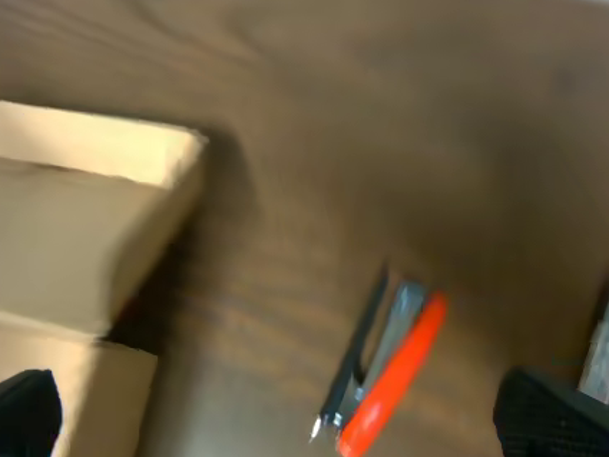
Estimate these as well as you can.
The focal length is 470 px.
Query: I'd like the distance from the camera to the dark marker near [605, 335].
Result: It's 274 millimeters away.
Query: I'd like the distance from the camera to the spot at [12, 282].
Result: It's 198 millimeters away.
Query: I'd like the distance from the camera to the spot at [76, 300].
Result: It's 195 millimeters away.
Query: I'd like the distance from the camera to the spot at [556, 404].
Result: It's 78 millimeters away.
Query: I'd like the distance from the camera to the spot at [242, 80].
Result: It's 336 millimeters away.
